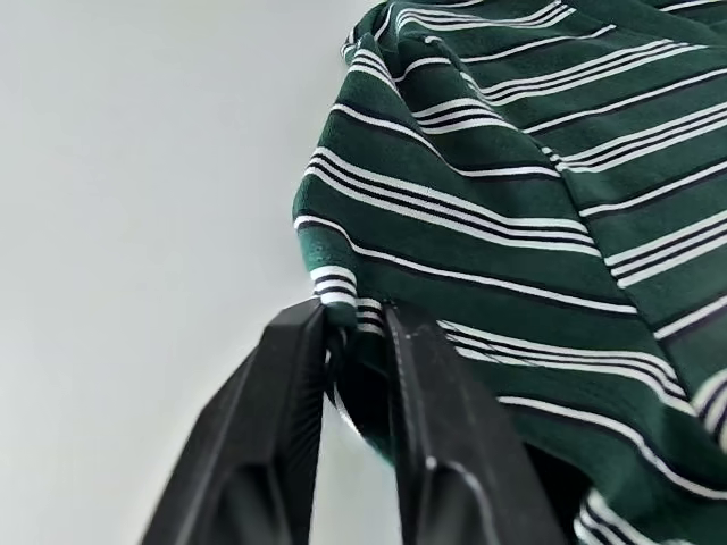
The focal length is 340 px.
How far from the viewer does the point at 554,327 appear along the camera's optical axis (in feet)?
0.34

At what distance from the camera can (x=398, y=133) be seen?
0.12 metres

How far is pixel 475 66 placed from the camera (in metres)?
0.14

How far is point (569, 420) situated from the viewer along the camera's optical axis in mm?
88

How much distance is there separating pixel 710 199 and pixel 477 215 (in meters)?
0.08

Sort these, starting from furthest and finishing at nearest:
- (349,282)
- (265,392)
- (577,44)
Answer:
(577,44) > (349,282) > (265,392)

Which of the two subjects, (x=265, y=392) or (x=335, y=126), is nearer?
(x=265, y=392)

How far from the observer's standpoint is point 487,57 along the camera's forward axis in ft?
0.48

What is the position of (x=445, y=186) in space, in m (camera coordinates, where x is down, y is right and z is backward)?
(-0.036, 0.027, -0.115)

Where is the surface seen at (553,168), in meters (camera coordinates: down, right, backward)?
(-0.044, 0.066, -0.122)

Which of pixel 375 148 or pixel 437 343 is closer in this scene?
pixel 437 343

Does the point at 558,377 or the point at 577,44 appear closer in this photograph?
the point at 558,377

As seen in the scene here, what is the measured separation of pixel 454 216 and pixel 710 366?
8.4 cm

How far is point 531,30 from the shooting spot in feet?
0.50

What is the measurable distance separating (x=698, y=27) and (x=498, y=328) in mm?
181

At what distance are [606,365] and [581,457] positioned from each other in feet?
0.09

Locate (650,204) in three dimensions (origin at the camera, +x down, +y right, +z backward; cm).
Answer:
(-3.0, 9.8, -11.9)

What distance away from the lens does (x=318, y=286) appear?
0.09 metres

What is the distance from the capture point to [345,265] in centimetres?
9.7

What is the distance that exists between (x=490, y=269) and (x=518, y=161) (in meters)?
0.04

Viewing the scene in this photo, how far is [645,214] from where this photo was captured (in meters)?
0.12

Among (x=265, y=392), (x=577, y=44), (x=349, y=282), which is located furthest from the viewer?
(x=577, y=44)

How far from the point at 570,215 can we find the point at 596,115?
0.06 m
